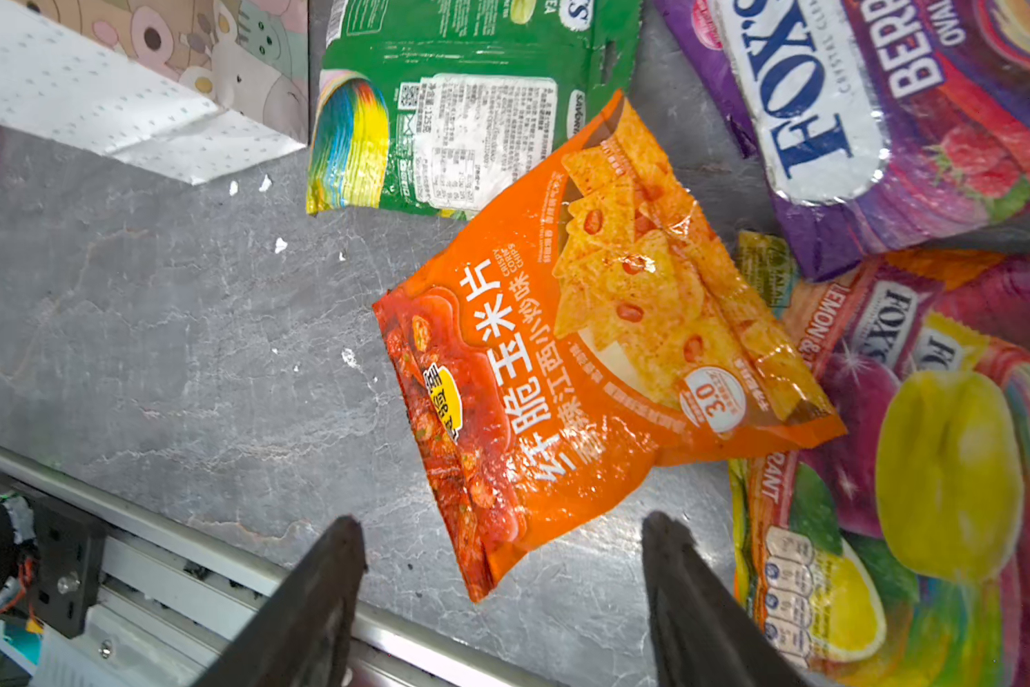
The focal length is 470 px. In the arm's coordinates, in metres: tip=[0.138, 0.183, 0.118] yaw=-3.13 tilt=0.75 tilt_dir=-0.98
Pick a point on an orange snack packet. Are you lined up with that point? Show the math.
Orange snack packet: at (593, 354)
Spot straight below the gripper: (593, 463)
Error right in the image ≈ 0.000 m
Error up in the image ≈ 0.034 m
Image right, in the arm's axes = (cos(yaw), sin(yaw)) = (cos(-3.13), sin(-3.13)) = (-1.000, -0.012)
Image up, in the arm's axes = (-sin(yaw), cos(yaw)) = (0.012, -1.000)
Move = error right × image right + error up × image up = 0.000 × (-1.000, -0.012) + 0.034 × (0.012, -1.000) = (0.000, -0.034) m
Goal = tip + move = (0.138, 0.183) + (0.000, -0.034) = (0.138, 0.149) m
Length of the move = √(0.000² + (-0.034)²) = 0.034 m
Lined up (within 0.02 m)? 0.034 ≥ 0.02, so no
